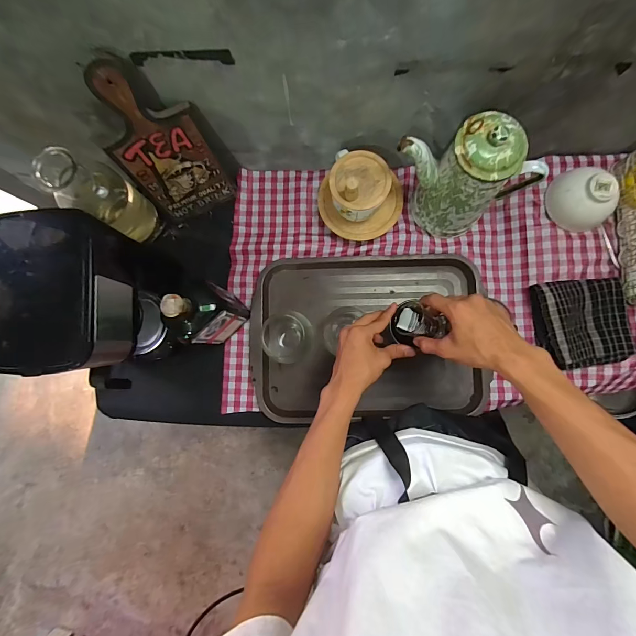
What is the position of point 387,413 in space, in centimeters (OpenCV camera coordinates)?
(10.9, 15.0, 51.6)

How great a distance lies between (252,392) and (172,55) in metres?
0.516

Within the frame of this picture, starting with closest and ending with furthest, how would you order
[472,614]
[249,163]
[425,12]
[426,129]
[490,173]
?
[472,614] → [425,12] → [490,173] → [426,129] → [249,163]

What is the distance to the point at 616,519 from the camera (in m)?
0.302

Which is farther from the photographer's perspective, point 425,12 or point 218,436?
point 218,436

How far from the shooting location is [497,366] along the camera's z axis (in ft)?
1.180

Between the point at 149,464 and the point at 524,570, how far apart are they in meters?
1.332

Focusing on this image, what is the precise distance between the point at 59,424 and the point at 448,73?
159.1 cm

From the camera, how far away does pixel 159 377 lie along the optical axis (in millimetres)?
603

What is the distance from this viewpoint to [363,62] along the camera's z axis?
40.5 centimetres

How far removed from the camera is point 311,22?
357 mm

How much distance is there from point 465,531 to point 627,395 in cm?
105.6

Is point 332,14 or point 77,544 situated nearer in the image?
point 332,14

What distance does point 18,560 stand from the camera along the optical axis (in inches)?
45.62

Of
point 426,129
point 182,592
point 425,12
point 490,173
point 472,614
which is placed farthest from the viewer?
point 182,592

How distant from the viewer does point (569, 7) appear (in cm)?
33.9

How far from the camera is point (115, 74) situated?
401 millimetres

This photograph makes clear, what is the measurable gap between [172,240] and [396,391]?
1.847 ft

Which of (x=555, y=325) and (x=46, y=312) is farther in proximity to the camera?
(x=555, y=325)

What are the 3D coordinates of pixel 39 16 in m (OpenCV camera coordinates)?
(-0.305, -0.330, 0.359)

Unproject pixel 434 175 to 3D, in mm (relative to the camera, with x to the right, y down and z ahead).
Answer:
(182, -222, 513)

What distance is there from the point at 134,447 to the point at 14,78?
46.98 inches

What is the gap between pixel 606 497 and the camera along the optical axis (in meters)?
0.304
